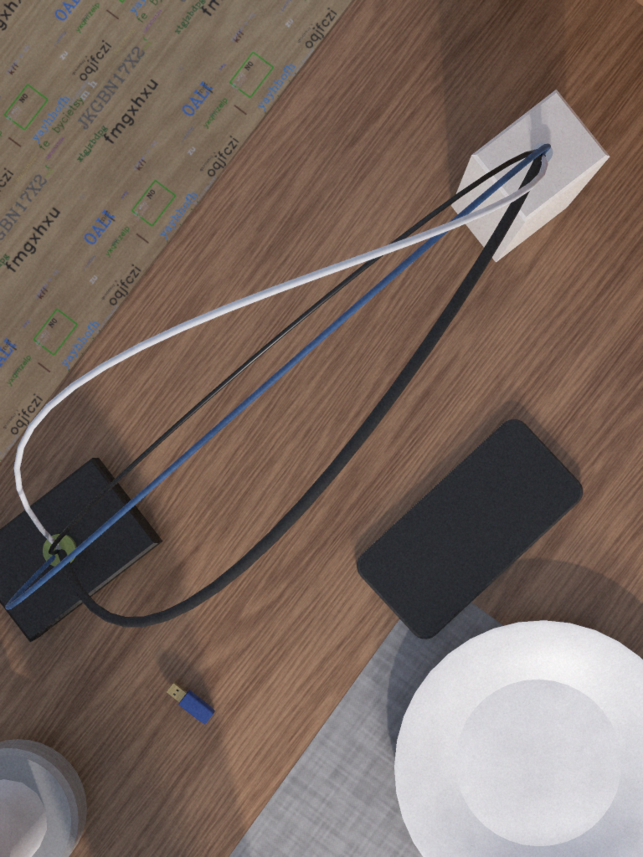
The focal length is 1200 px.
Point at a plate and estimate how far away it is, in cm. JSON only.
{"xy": [526, 747], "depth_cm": 84.2}
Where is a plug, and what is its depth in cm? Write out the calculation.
Position in the image: (192, 703)
Endpoints: (170, 686), (209, 717)
Span in pixels = sqrt((209 - 170)^2 + (717 - 686)^2) = 50 px
Physical span: about 3.5 cm
Depth = focal length * physical span / span in pixels = 1200 * 3.5 / 50 = 84.0 cm
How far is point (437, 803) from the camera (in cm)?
83.4
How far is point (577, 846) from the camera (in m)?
0.837
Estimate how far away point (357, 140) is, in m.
0.864
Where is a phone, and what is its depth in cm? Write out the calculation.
Position in the image: (469, 529)
Endpoints: (387, 604), (551, 452)
Span in pixels = sqrt((551 - 387)^2 + (604 - 452)^2) = 224 px
Physical span: about 15.8 cm
Depth = focal length * physical span / span in pixels = 1200 * 15.8 / 224 = 84.6 cm
